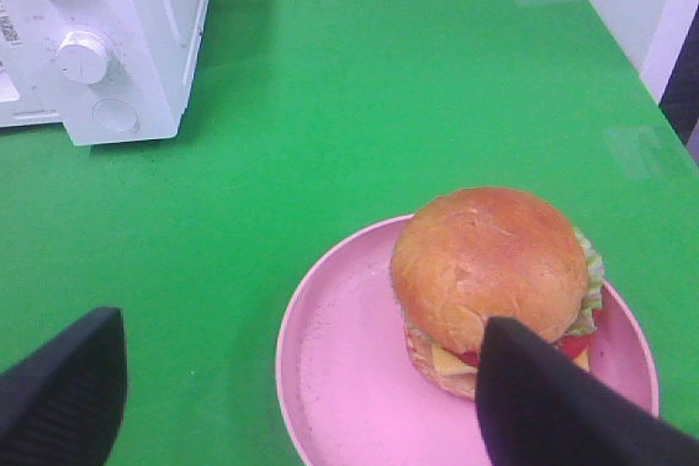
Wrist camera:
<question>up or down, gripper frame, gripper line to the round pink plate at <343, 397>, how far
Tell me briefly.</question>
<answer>Target offset 16.5 centimeters down.</answer>
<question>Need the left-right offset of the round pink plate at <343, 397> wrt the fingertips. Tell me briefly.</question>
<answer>Should be 2.6 centimeters to the right.</answer>
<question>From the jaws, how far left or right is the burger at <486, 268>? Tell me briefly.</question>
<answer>Something like 9.0 centimeters to the right.</answer>
